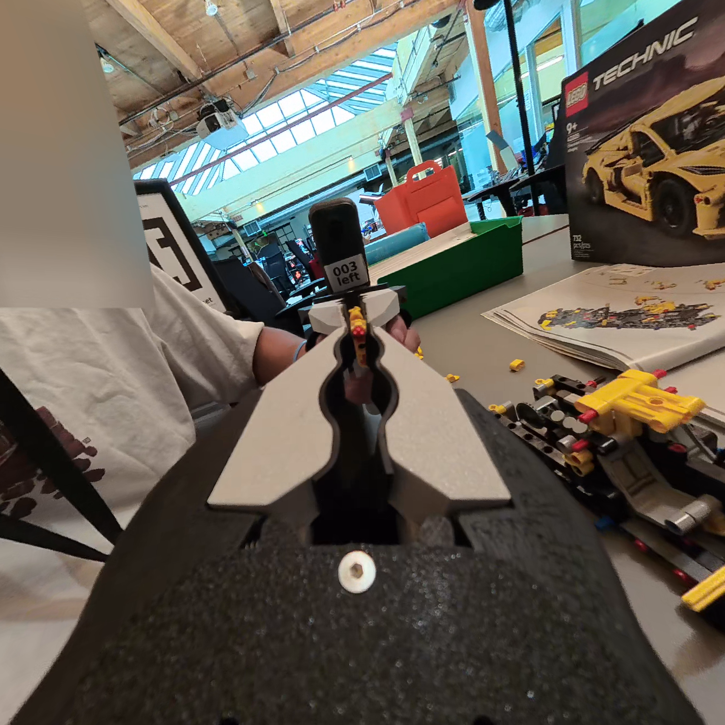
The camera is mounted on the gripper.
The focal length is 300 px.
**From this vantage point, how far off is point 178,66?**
It's roughly 136.9 inches from the lens.

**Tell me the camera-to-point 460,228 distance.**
28.3 inches from the camera.

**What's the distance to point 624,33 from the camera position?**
Point 624,33 sits about 148.7 inches away.

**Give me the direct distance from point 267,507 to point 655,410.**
They're about 7.1 inches apart.

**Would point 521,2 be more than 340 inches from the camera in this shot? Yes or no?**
No.

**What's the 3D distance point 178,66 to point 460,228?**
Around 186.7 inches, point to point.

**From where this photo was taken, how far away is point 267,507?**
2.5 inches from the camera.

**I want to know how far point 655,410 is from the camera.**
Close to 5.7 inches.

